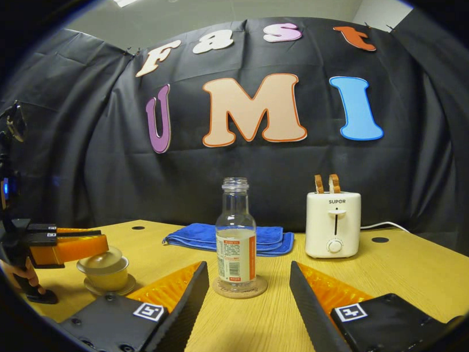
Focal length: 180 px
Taking x as the pixel column, increasing rightward, which object would argmax over x return: the bottle @ (236, 223) or the white toaster?
the white toaster

Which image direction, left or right, takes a centred tool toward the white toaster?
right

